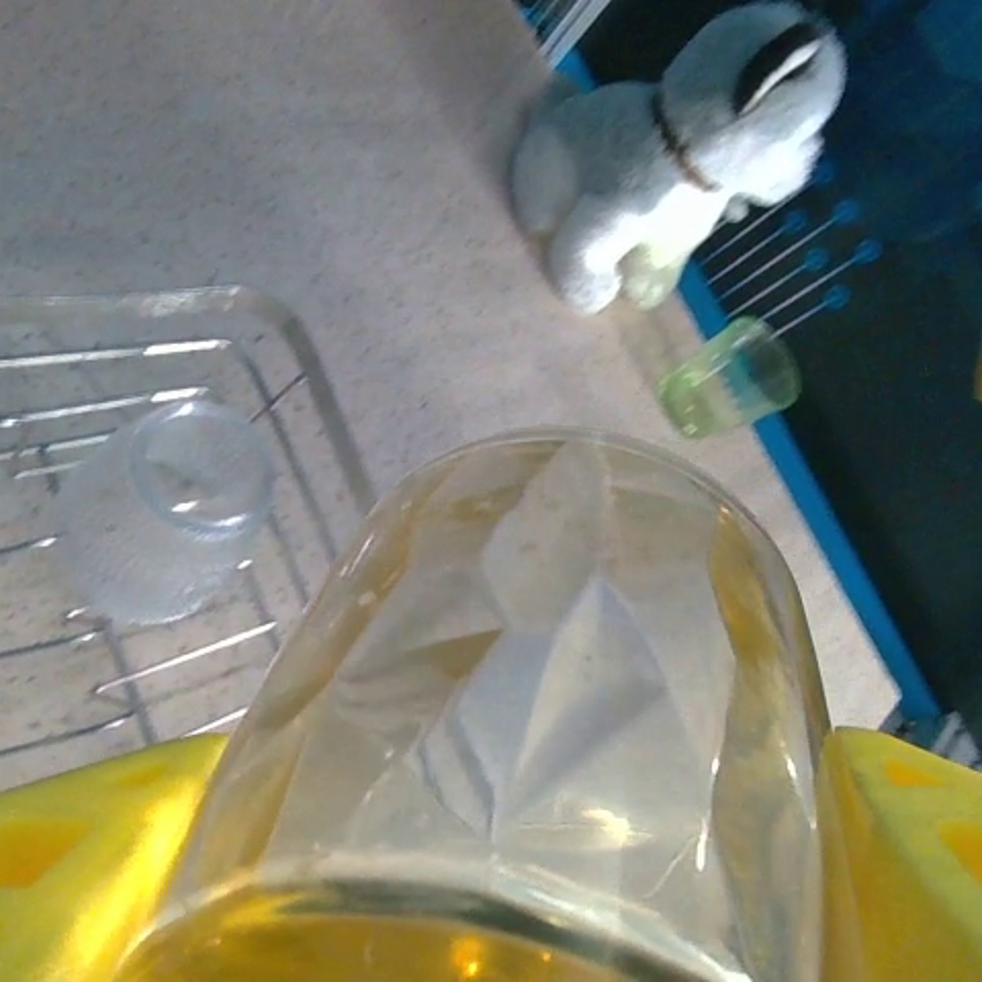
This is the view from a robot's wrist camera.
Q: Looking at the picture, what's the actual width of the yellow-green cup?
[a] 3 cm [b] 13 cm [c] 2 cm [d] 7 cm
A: d
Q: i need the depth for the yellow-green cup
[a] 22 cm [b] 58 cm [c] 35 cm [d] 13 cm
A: b
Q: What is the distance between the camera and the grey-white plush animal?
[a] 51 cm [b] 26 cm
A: a
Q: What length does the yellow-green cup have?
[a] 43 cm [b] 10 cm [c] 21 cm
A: b
